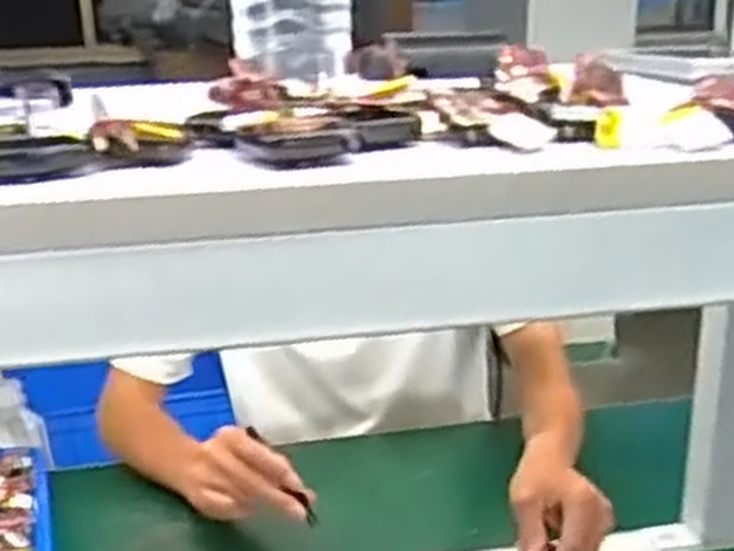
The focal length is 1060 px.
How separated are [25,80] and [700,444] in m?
0.602

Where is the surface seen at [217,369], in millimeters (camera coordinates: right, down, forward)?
(-168, 106, 1177)

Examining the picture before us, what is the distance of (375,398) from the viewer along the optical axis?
3.798 feet

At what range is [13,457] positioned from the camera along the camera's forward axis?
41.93 inches

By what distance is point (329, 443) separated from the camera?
3.827ft

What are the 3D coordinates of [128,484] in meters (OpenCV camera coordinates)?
(-0.247, 0.216, 1.071)

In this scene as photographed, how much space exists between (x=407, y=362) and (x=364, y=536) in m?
0.194

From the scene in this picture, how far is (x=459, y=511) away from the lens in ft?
3.758

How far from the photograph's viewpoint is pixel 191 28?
2.964 ft

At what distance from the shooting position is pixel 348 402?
116.1 cm

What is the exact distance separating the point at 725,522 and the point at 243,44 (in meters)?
0.565

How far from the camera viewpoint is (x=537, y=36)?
8.685ft

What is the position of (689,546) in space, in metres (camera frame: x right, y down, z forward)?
(0.278, 0.233, 0.895)

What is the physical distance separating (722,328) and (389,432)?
1.417ft

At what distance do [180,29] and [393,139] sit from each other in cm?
52.7

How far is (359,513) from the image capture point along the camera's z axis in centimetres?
113.7

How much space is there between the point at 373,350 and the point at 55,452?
1057mm

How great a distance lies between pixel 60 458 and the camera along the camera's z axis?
1981 mm

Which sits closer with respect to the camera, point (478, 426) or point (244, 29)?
point (244, 29)
